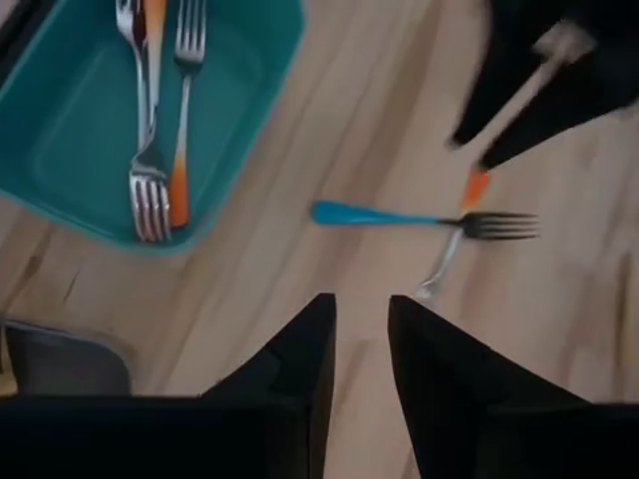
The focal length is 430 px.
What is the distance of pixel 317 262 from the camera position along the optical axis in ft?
1.16

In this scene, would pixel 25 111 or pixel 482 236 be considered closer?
pixel 25 111

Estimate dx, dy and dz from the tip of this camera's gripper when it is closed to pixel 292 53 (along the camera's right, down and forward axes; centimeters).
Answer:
(-3.0, -14.0, 17.1)

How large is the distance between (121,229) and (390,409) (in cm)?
25.3

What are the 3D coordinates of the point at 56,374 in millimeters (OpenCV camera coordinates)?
(-176, 91, 289)

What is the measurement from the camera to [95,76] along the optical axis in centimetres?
31.4

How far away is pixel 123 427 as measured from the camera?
34 millimetres

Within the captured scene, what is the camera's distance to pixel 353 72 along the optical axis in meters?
0.38

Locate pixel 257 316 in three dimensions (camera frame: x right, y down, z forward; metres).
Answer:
(-0.048, 0.059, 0.333)

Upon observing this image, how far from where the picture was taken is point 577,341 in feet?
1.37

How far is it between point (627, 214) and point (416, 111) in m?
0.27

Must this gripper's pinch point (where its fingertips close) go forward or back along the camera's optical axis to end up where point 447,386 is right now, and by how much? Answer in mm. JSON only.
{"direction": "back", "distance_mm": 41}

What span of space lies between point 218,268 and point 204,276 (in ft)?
0.04

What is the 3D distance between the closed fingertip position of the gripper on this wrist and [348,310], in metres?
0.25

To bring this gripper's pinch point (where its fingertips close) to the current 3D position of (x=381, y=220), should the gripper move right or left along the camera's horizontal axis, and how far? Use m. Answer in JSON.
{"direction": "right", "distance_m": 0.040}

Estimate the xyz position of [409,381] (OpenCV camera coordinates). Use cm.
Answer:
(1.8, 2.9, 8.7)

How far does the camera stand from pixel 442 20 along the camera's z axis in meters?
0.41

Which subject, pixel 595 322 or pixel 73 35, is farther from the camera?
pixel 595 322

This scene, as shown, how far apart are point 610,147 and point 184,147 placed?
442mm

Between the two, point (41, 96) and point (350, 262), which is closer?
point (41, 96)

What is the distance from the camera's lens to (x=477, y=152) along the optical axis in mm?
410

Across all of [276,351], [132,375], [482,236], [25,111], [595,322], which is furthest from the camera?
[595,322]

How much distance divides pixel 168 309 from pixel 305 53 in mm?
238

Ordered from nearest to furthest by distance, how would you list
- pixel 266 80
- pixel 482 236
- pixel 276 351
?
pixel 276 351 → pixel 266 80 → pixel 482 236

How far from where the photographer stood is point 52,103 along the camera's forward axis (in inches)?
11.70

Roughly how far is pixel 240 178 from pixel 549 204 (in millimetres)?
307

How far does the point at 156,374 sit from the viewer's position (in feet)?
1.01
